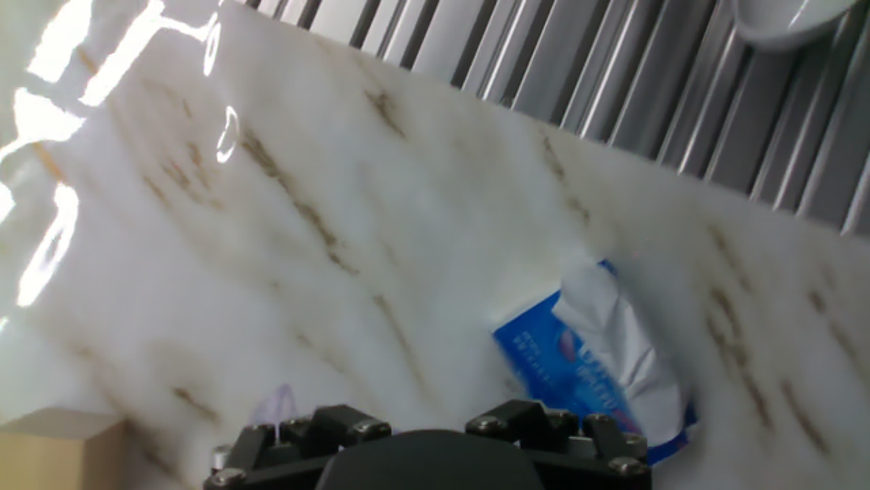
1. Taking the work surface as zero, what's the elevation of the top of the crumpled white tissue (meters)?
0.06
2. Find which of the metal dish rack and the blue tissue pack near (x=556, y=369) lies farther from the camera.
metal dish rack
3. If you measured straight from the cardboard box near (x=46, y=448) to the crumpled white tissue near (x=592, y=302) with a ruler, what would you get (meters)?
0.35
